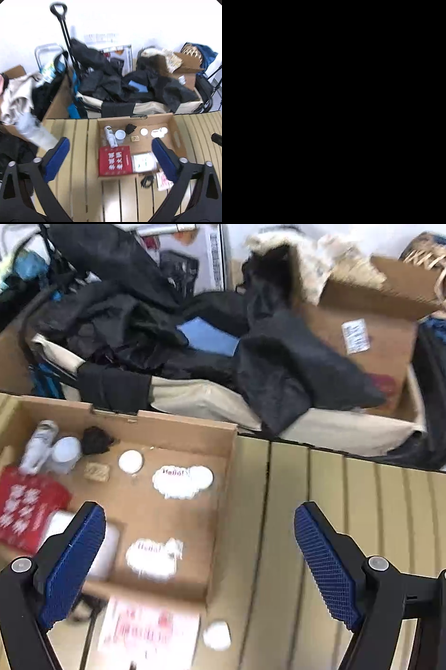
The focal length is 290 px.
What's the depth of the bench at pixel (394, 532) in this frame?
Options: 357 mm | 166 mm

357 mm

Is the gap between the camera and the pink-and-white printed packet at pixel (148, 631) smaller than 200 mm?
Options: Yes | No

No

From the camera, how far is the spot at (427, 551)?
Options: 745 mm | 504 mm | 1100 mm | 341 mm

341 mm

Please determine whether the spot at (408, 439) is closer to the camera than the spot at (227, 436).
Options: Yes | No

No

